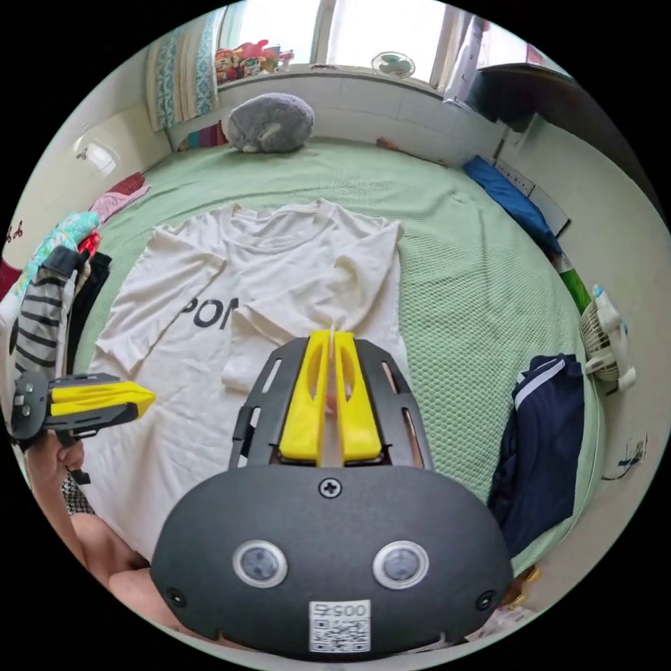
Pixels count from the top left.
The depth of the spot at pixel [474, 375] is 21.5 centimeters.
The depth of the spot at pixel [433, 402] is 19.8 centimeters.
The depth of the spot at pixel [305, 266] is 27.5 centimeters.
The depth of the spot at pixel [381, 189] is 44.8 centimeters.
